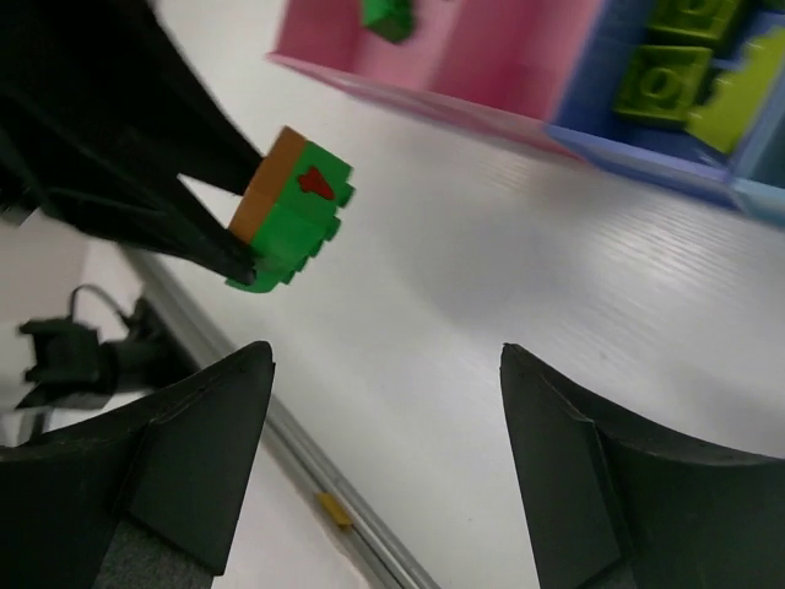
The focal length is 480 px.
Prompt: The green lego at (664,80) width in cm?
Response: around 3.4 centimetres

